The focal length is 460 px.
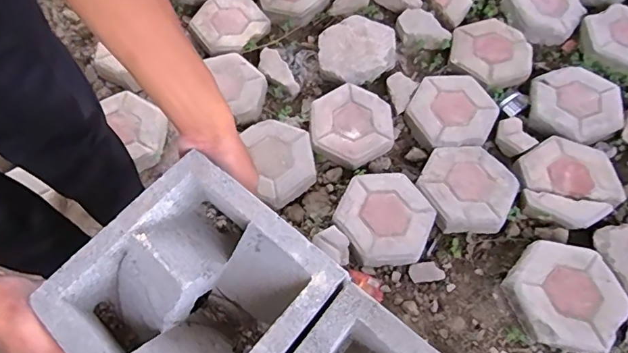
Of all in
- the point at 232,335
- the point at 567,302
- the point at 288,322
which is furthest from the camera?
the point at 567,302

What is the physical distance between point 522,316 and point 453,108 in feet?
1.60

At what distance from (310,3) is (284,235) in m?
1.05

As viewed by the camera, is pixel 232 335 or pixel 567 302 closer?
pixel 232 335

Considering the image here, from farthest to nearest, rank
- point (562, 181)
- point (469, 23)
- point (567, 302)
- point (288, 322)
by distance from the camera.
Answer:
point (469, 23) → point (562, 181) → point (567, 302) → point (288, 322)

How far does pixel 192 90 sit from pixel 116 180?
0.39 meters

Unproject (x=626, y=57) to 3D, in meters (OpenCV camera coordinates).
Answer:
(0.821, -0.316, 1.238)

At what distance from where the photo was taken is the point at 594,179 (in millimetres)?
1060

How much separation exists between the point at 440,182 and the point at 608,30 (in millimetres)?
684

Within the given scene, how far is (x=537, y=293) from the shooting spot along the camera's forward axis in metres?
0.95

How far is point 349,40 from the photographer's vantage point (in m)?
1.23

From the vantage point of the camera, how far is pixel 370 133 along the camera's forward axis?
1.12 m

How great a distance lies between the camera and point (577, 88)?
3.903 ft

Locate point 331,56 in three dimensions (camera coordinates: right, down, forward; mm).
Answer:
(45, -323, 1206)

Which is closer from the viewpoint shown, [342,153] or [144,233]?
[144,233]

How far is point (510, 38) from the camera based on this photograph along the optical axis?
1.24 metres

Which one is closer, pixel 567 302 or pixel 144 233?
pixel 144 233

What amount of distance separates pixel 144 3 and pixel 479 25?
1120mm

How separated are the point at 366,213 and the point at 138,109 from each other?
59.8cm

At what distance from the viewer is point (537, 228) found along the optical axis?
3.457 feet

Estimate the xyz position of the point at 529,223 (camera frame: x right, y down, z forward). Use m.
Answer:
(0.479, 0.103, 1.059)

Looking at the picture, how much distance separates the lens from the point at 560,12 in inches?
50.81

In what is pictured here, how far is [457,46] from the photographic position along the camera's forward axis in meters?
1.23
